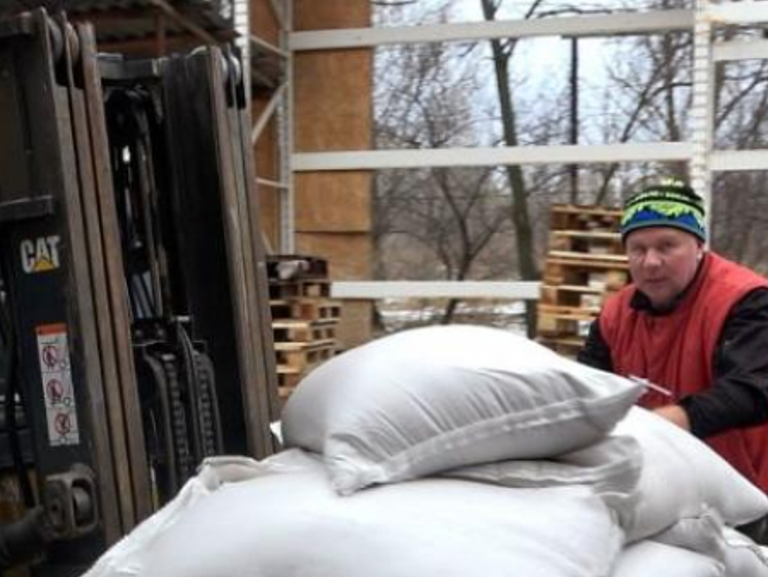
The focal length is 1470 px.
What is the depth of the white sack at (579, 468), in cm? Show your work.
Endpoints: (445, 473), (632, 537)
Real size ≈ 37.2 cm
Apparent size = √((632 - 445)² + (537 - 473)²) = 198 px
Distance from the camera = focal length · real size / apparent size = 1470 · 37.2 / 198 = 276.2 cm
